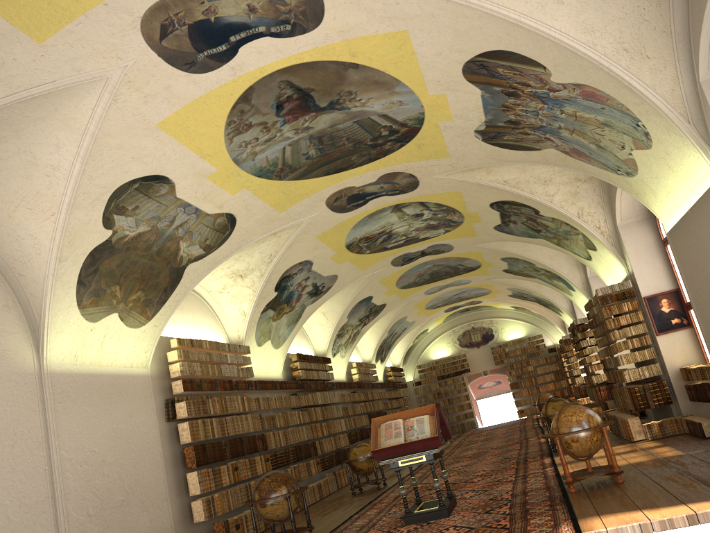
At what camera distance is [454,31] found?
29.1ft

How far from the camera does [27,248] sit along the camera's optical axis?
10.4 metres

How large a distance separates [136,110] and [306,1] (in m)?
3.11

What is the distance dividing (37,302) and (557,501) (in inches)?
370

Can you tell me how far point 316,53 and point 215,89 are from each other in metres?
1.68

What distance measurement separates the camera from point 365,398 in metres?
29.0

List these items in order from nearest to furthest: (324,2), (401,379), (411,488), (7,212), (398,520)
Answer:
(324,2) < (7,212) < (398,520) < (411,488) < (401,379)

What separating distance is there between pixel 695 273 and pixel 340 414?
1647 cm

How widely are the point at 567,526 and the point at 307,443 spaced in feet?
48.9

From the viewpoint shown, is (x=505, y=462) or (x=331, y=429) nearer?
(x=505, y=462)

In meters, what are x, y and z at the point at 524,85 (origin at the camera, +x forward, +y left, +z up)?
(9.97, -2.75, 3.14)

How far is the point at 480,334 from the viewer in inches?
1631

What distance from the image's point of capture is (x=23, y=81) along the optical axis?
782cm

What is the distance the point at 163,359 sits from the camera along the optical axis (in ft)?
48.1

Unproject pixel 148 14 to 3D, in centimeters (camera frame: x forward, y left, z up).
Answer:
(779, 262, 335)

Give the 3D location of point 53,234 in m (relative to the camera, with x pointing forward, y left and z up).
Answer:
(10.21, 5.00, 0.74)

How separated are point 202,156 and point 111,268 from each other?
2820 mm

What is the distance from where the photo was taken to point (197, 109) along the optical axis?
32.7ft

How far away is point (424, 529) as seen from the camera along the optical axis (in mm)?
10165

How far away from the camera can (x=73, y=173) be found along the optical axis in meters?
9.63

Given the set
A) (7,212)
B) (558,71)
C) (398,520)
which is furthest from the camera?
(398,520)

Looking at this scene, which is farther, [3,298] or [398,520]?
[398,520]

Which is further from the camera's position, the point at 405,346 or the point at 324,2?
the point at 405,346
